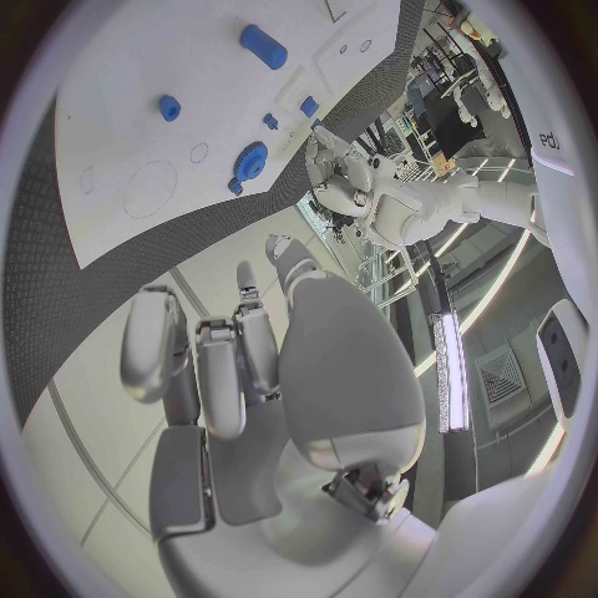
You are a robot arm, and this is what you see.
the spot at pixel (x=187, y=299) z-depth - 933mm
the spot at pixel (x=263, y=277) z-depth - 1316mm
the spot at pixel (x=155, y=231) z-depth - 181mm
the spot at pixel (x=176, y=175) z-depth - 143mm
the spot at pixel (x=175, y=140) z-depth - 108mm
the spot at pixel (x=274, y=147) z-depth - 256mm
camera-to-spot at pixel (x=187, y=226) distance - 244mm
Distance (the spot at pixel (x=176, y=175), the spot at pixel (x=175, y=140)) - 41mm
